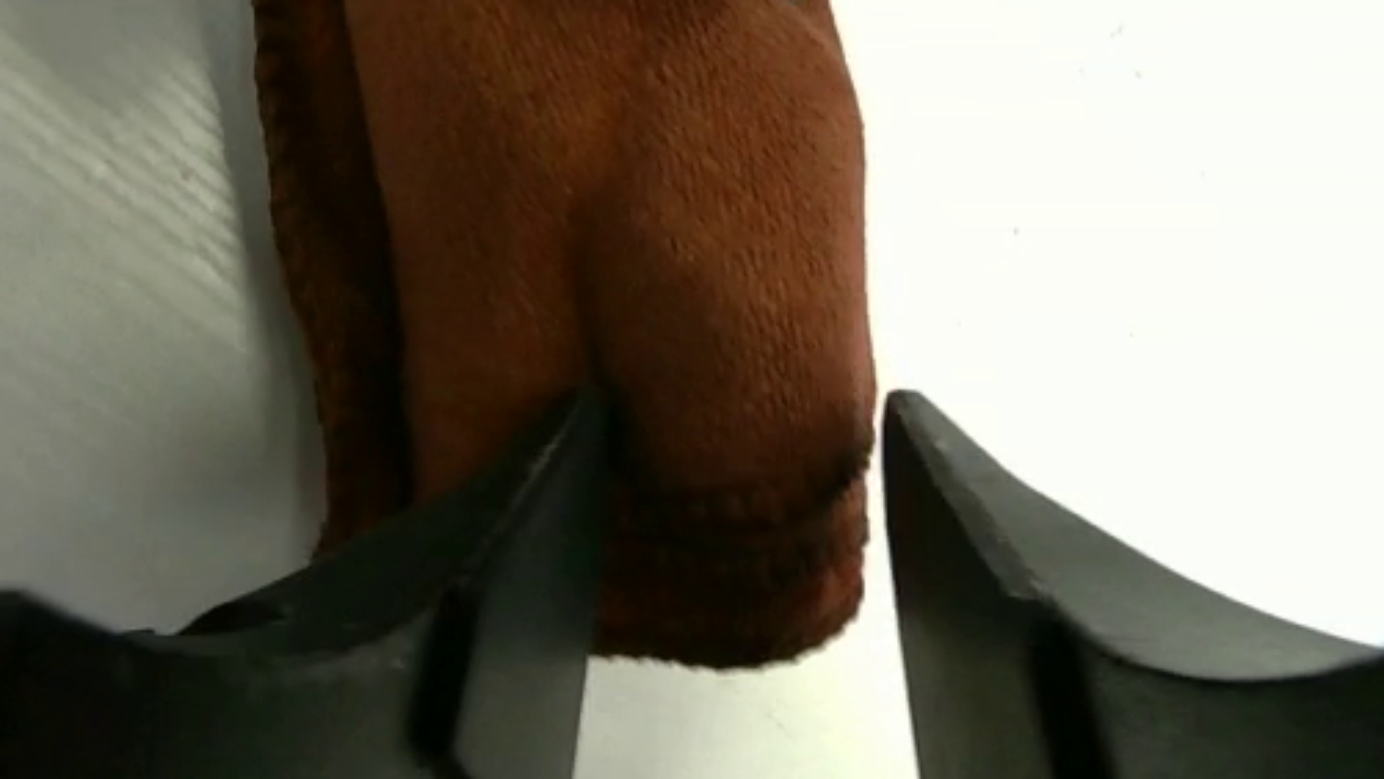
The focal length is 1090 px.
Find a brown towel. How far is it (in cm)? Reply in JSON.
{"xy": [562, 147], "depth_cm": 12.9}
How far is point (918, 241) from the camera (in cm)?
24.1
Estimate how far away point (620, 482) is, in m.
0.14
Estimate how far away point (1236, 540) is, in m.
0.35
